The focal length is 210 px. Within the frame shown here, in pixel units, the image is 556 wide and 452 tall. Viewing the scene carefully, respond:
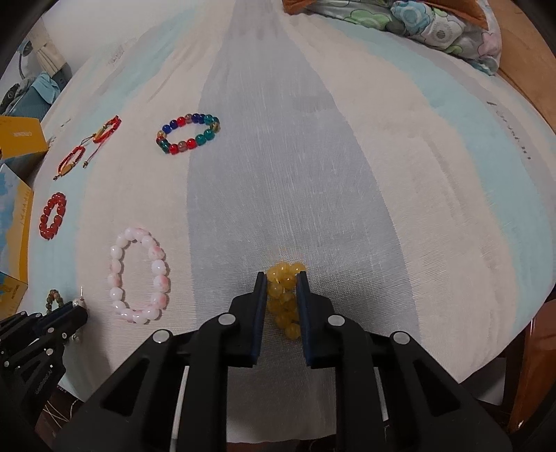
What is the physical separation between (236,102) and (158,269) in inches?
7.26

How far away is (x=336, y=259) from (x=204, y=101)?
226 mm

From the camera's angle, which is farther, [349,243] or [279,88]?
[279,88]

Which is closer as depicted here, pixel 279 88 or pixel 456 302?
pixel 456 302

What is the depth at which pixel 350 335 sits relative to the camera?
0.064 metres

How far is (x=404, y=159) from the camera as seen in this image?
0.534 feet

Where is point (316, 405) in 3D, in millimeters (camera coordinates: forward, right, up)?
(99, 21, -113)

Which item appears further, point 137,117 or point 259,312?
point 137,117

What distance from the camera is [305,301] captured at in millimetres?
87

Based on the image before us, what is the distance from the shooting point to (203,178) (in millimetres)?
163

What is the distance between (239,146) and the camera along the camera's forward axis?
17.5 cm

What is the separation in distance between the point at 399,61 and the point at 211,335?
0.458 m

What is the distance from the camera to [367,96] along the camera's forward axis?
7.95 inches

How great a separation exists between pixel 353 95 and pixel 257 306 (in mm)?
236

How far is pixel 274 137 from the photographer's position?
0.580 feet

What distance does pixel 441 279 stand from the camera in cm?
12.2

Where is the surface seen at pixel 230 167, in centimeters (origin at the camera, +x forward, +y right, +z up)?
(16.6, -4.3, 4.8)

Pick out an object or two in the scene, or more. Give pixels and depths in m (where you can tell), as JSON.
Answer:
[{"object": "floral pillow", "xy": [448, 28]}, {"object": "bed", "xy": [348, 157], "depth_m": 0.165}]
